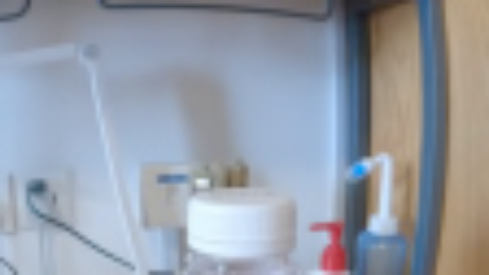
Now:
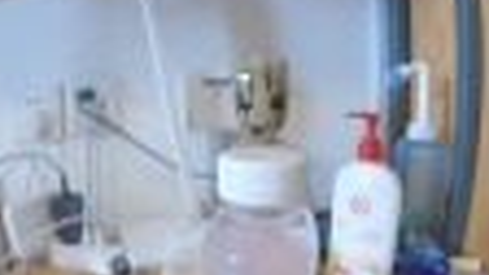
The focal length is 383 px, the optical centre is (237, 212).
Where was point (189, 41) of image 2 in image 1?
[143, 131]
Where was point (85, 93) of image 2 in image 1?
[36, 186]
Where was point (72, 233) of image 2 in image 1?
out of view
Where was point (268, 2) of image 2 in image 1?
[224, 87]
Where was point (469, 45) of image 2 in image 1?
[434, 136]
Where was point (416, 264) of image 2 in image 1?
out of view
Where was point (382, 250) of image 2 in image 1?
out of view
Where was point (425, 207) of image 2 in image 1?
out of view
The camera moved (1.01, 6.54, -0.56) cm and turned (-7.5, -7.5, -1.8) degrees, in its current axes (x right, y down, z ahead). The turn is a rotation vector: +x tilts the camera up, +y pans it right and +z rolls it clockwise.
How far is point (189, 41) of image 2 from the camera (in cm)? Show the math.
Same point in image 1: (143, 131)
Lens distortion: too large to triangulate
Estimated depth ~ 51.0 cm
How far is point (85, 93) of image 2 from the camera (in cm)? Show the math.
Same point in image 1: (36, 186)
Lens distortion: too large to triangulate
Estimated depth ~ 50.0 cm
